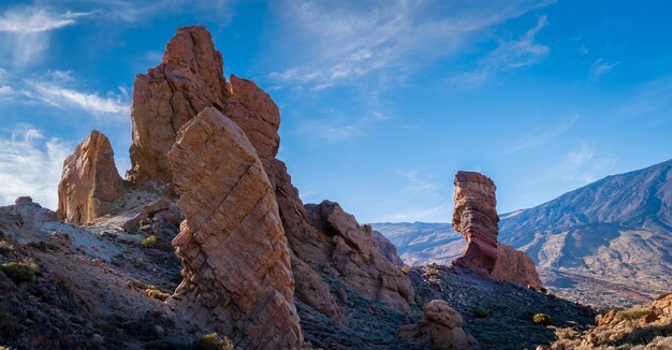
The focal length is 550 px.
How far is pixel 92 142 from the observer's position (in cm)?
4884

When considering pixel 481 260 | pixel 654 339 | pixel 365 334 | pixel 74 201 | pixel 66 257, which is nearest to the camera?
pixel 654 339

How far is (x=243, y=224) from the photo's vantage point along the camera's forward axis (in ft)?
77.3

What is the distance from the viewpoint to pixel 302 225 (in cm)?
4891

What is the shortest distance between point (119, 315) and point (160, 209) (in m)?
22.3

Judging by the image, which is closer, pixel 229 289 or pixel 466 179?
pixel 229 289

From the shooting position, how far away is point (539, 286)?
75.0 m

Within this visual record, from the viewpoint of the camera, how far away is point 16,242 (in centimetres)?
2258

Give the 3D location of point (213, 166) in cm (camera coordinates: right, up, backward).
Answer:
(-524, 34, -2325)

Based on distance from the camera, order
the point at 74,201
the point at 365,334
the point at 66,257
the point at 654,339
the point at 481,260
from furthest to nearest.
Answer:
the point at 481,260, the point at 74,201, the point at 365,334, the point at 66,257, the point at 654,339

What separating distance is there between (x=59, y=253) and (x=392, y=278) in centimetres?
3149

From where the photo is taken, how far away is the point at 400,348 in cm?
3297

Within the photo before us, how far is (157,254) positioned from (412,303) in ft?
82.0

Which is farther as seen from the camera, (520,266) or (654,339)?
(520,266)

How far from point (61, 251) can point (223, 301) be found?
859 centimetres

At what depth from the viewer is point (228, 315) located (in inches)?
895

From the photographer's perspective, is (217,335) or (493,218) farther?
(493,218)

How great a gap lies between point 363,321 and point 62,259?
70.3 ft

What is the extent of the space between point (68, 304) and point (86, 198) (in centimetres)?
3182

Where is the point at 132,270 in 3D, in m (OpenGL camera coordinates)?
(-11.28, -5.27, -30.23)

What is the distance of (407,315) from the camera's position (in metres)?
45.7

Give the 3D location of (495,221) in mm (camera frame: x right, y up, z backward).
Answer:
(21567, -6317, -73750)

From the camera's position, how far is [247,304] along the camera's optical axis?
22578 millimetres
